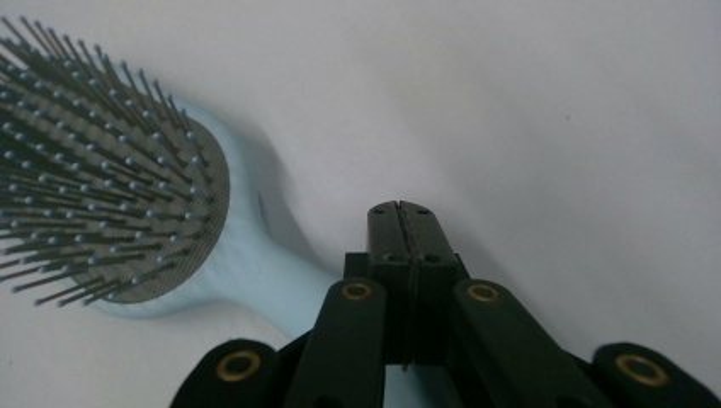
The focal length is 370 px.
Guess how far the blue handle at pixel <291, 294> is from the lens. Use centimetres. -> 9.1 centimetres.
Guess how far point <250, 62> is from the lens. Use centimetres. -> 14.5 centimetres.
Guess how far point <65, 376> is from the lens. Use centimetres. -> 12.2 centimetres.
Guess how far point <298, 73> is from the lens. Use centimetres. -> 14.1 centimetres.
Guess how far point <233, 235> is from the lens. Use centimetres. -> 11.9 centimetres.
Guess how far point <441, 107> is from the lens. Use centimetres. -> 12.9 centimetres.
